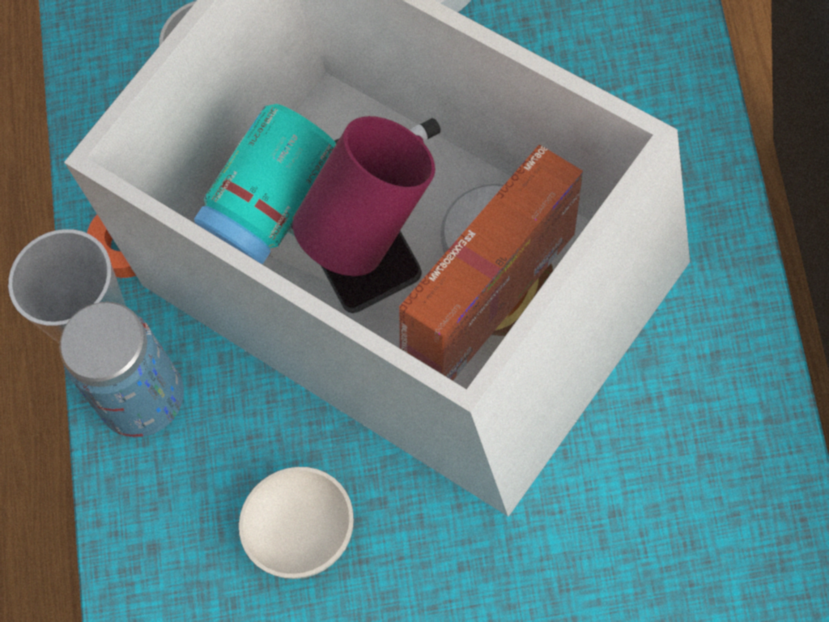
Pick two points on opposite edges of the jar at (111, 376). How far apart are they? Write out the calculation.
Physical span ≈ 7.1 cm
Endpoints: (85, 397), (157, 341)
Span in pixels = √((157 − 85)² + (397 − 341)²) = 91 px
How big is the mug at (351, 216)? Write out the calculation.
Physical span ≈ 12.2 cm
Endpoints: (323, 265), (404, 127)
Span in pixels = √((404 − 323)² + (265 − 127)²) = 160 px
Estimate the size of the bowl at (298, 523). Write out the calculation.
Physical span ≈ 8.9 cm
Endpoints: (240, 523), (352, 523)
Span in pixels = 352 − 240 = 112 px
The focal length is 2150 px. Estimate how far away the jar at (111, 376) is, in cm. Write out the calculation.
Distance = focal length × physical span / span in pixels = 2150 × 7.1 / 91 = 167.7 cm
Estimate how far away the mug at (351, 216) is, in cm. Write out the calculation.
Distance = focal length × physical span / span in pixels = 2150 × 12.2 / 160 = 163.9 cm
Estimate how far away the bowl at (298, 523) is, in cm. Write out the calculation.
Distance = focal length × physical span / span in pixels = 2150 × 8.9 / 112 = 170.8 cm
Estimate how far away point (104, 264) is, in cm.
175.4
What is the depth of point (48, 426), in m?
2.62
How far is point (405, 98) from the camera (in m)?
1.81
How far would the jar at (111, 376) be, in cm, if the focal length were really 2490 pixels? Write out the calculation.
Distance = focal length × physical span / span in pixels = 2490 × 7.1 / 91 = 194.3 cm
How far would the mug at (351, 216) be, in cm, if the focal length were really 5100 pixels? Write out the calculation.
Distance = focal length × physical span / span in pixels = 5100 × 12.2 / 160 = 388.9 cm
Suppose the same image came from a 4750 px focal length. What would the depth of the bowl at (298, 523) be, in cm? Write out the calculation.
Distance = focal length × physical span / span in pixels = 4750 × 8.9 / 112 = 377.5 cm
